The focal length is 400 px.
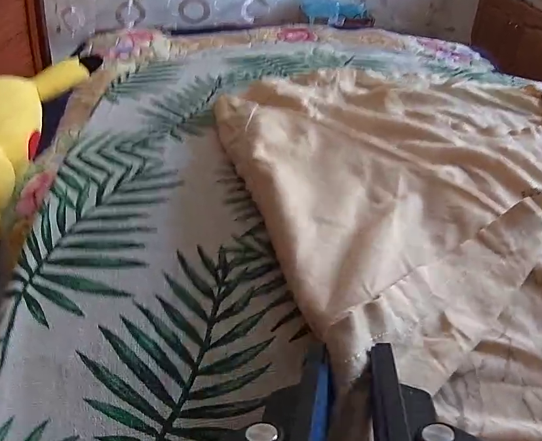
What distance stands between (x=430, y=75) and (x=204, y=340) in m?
0.327

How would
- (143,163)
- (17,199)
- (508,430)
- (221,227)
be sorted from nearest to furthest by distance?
1. (508,430)
2. (221,227)
3. (143,163)
4. (17,199)

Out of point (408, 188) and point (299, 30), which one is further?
point (299, 30)

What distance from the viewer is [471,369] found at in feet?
0.433

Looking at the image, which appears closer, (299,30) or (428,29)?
(299,30)

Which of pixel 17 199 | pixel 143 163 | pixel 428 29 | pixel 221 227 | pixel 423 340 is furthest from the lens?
pixel 428 29

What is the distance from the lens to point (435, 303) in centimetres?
15.1

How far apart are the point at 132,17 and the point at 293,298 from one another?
202.5 cm

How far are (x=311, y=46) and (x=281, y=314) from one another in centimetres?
120.1

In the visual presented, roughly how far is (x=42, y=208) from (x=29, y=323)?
79mm

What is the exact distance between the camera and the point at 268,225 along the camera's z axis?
18.5 centimetres

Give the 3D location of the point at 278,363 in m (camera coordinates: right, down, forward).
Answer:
(0.002, 0.051, 0.140)

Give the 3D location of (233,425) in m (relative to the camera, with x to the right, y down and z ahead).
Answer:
(-0.015, 0.067, 0.123)

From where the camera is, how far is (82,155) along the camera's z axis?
0.244 m

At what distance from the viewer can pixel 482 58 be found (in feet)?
4.314

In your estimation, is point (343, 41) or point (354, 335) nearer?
point (354, 335)

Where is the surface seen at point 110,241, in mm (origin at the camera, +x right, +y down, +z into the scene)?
(-79, 8, 186)

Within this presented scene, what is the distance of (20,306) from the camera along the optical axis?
156mm

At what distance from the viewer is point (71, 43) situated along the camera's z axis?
1.761m

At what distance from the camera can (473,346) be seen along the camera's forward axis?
136mm

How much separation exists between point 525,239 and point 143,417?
19.6 centimetres

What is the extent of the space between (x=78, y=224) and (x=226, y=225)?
0.080 meters

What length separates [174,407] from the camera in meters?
0.127
